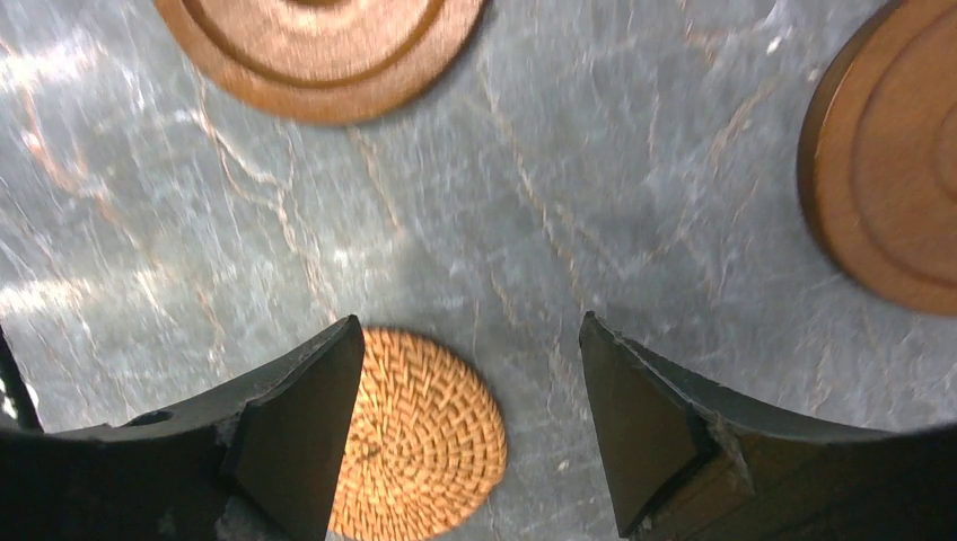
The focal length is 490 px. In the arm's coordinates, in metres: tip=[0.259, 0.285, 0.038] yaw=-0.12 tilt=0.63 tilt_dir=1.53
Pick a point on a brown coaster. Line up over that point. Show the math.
Brown coaster: at (878, 135)
Where the gripper would land: (476, 296)
Error right in the image: about 0.122 m
Error up in the image: about 0.058 m
Image right, in the arm's axes = (cos(yaw), sin(yaw)) = (cos(-0.12), sin(-0.12)) = (0.993, -0.120)
Image up, in the arm's axes = (-sin(yaw), cos(yaw)) = (0.120, 0.993)
Move = error right * image right + error up * image up = 0.122 * (0.993, -0.120) + 0.058 * (0.120, 0.993) = (0.128, 0.043) m
Goal = tip + move = (0.259, 0.285) + (0.128, 0.043) = (0.387, 0.328) m
Distance to move = sqrt(0.128^2 + 0.043^2) = 0.135 m
Lined up before the move (within 0.02 m)? 0.135 >= 0.02, so no
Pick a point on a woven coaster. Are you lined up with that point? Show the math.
Woven coaster: at (423, 462)
Where the gripper would land: (476, 296)
Error right in the image: about -0.021 m
Error up in the image: about -0.069 m
Image right, in the arm's axes = (cos(yaw), sin(yaw)) = (cos(-0.12), sin(-0.12)) = (0.993, -0.120)
Image up, in the arm's axes = (-sin(yaw), cos(yaw)) = (0.120, 0.993)
Move = error right * image right + error up * image up = -0.021 * (0.993, -0.120) + (-0.069) * (0.120, 0.993) = (-0.029, -0.066) m
Goal = tip + move = (0.259, 0.285) + (-0.029, -0.066) = (0.230, 0.219) m
Distance to move = sqrt((-0.029)^2 + (-0.066)^2) = 0.072 m
Lined up (within 0.02 m)? 0.072 >= 0.02, so no
